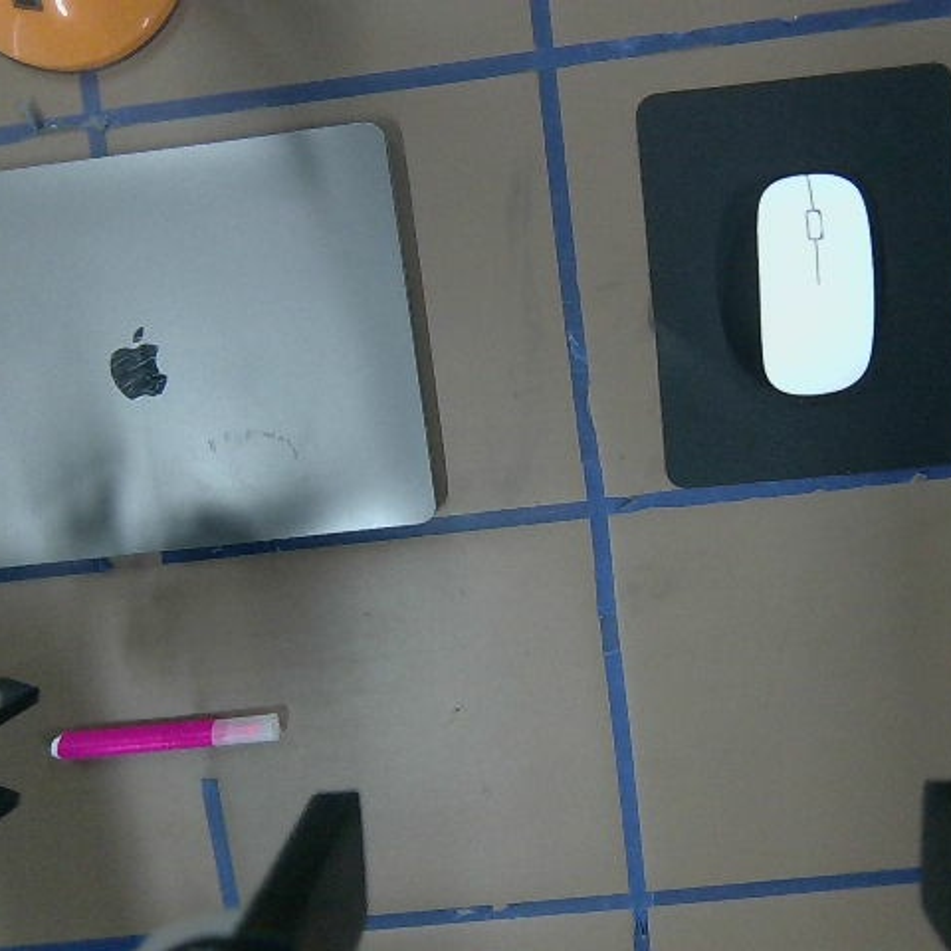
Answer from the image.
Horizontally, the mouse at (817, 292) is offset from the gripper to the right.
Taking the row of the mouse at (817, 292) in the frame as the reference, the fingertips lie below it.
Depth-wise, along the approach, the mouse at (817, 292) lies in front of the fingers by 12.7 inches.
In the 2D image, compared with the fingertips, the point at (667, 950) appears lower.
